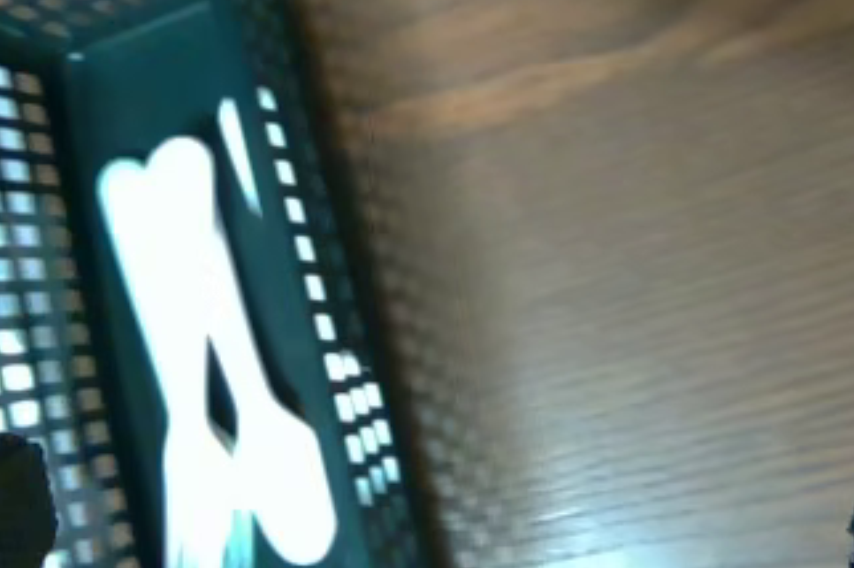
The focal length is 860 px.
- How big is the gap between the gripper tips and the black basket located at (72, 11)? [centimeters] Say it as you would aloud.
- Twenty-eight centimetres
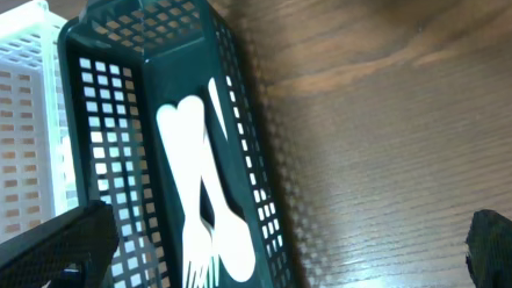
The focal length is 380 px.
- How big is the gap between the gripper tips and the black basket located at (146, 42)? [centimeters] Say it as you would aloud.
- Twenty-eight centimetres
